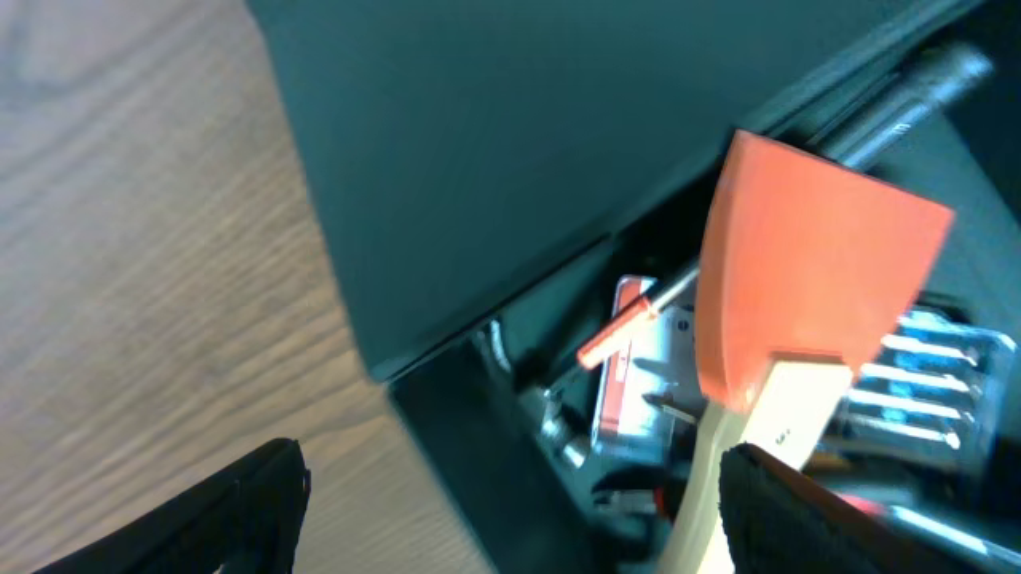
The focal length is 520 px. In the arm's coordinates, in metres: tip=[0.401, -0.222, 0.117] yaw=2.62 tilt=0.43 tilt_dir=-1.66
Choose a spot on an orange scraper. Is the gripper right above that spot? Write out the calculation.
Orange scraper: at (823, 241)
Where the gripper would land: (565, 358)
Gap right in the image: about 0.074 m
Gap up in the image: about 0.045 m
Image right, in the arm's axes = (cos(yaw), sin(yaw)) = (cos(2.62), sin(2.62)) = (-0.867, 0.498)
Image up, in the arm's axes = (-sin(yaw), cos(yaw)) = (-0.498, -0.867)
Move = gap right * image right + gap up * image up = 0.074 * (-0.867, 0.498) + 0.045 * (-0.498, -0.867) = (-0.087, -0.002) m
Target = tip + move = (0.401, -0.222) + (-0.087, -0.002) = (0.314, -0.224) m
Distance to move = sqrt((-0.087)^2 + (-0.002)^2) = 0.087 m
Lined up (within 0.02 m)? 0.087 >= 0.02, so no
